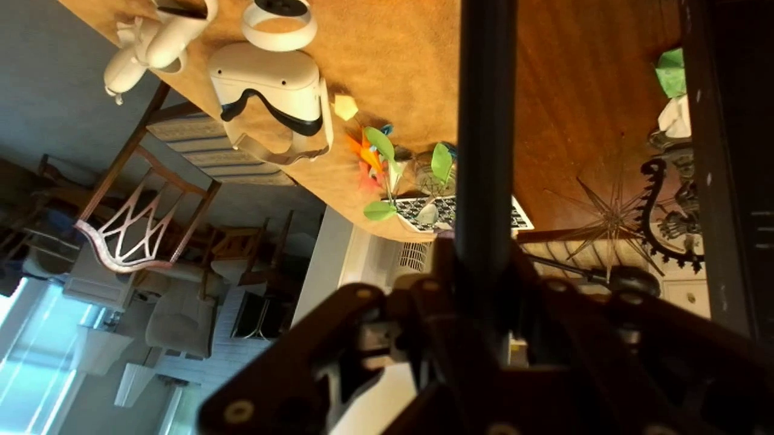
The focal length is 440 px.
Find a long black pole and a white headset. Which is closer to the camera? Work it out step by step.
Long black pole: at (486, 139), depth ≈ 13.5 cm
White headset: at (269, 84), depth ≈ 61.3 cm
Comparison: 13.5 < 61.3
Closer: long black pole
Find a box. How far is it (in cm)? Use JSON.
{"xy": [744, 180], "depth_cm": 28.5}
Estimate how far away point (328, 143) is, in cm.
72.5
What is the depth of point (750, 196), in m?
0.28
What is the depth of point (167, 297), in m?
3.49
